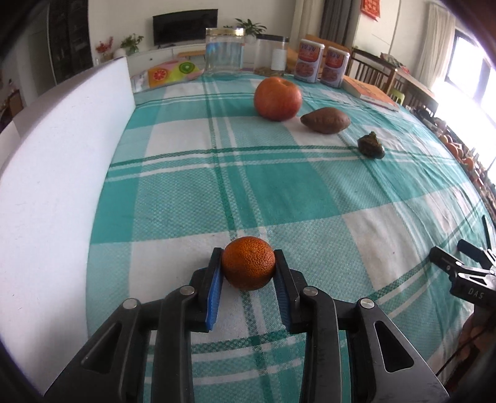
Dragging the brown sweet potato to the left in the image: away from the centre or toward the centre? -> Toward the centre
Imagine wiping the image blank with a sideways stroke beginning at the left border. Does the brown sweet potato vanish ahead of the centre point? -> No
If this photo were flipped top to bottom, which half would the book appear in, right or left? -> Right
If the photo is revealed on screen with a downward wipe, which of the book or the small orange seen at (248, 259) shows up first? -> The book
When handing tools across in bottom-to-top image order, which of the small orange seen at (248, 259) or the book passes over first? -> The small orange
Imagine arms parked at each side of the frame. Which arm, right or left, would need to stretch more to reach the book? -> Left
